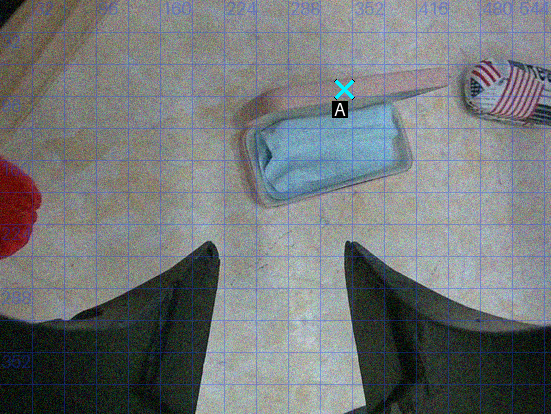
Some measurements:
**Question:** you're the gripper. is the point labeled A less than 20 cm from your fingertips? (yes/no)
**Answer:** yes

